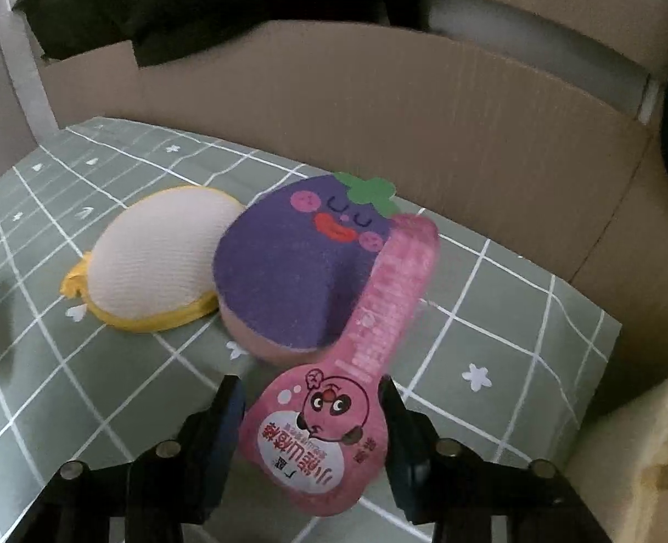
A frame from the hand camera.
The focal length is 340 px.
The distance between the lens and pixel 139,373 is 5.2 inches.
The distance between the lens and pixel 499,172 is 6.8 inches.
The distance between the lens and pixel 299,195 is 6.1 inches.
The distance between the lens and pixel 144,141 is 11.0 inches.
